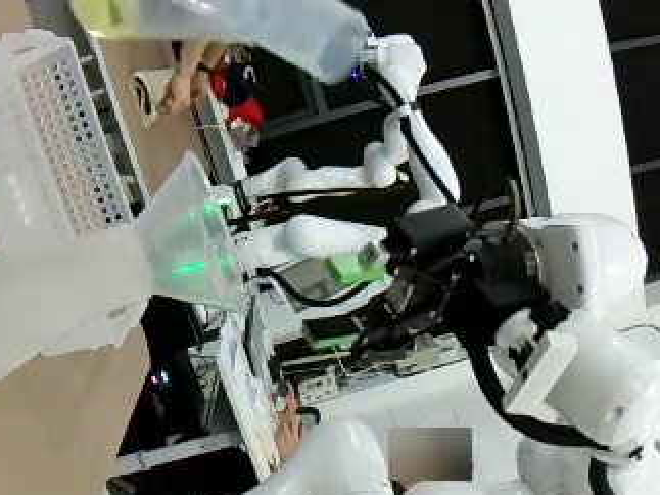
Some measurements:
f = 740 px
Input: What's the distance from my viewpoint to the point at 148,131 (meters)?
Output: 1.916 meters
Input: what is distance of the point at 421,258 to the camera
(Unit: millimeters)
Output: 518 millimeters
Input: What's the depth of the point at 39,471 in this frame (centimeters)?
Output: 54.5 centimeters
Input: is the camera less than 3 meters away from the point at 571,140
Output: No
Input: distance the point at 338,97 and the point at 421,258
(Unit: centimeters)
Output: 431.8 centimeters
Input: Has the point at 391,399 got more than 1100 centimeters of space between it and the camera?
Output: No
